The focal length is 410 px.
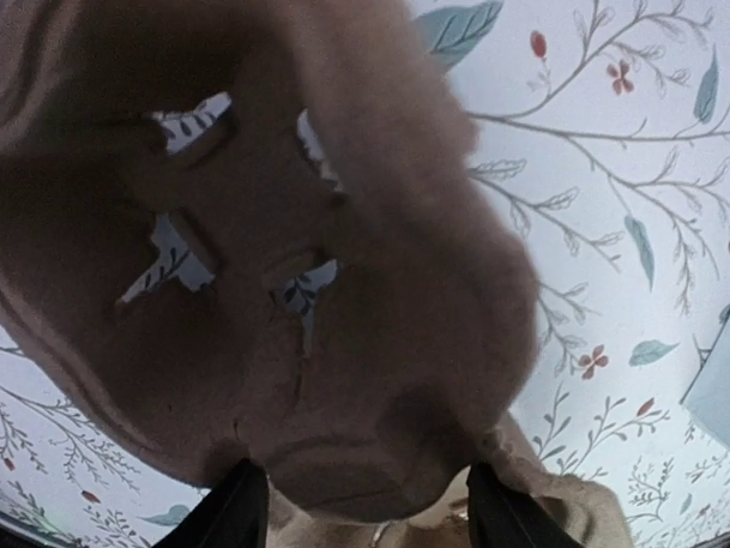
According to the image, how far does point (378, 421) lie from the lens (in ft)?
0.331

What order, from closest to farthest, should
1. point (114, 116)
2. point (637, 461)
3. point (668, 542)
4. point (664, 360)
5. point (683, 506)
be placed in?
1. point (114, 116)
2. point (664, 360)
3. point (637, 461)
4. point (683, 506)
5. point (668, 542)

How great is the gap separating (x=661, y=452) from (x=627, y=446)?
3.8 cm

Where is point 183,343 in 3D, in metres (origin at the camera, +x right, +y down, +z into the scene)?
(-0.048, 0.019, 0.101)

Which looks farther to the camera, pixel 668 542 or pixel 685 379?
pixel 668 542

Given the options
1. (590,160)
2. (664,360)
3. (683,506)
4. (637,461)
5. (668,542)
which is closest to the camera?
(590,160)

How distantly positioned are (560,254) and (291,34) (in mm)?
102

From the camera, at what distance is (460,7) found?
0.093 m

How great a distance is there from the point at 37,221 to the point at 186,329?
0.049m

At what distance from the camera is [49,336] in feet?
0.230

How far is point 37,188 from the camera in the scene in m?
0.080

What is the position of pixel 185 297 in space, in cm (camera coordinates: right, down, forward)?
(-5.0, 0.7, 10.6)

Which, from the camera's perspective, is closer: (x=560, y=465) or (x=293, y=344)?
(x=293, y=344)

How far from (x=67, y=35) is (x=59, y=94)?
1.6 cm

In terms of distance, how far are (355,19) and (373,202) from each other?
4.8 cm

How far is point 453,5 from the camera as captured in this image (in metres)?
0.093

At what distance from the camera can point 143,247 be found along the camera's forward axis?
0.099m

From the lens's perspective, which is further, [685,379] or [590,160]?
[685,379]

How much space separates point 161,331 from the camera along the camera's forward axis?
97 mm

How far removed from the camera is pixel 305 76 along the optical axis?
92mm

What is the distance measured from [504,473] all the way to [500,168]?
0.263 feet

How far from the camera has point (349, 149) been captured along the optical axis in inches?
3.93

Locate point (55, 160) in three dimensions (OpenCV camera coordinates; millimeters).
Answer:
(-82, -30, 84)
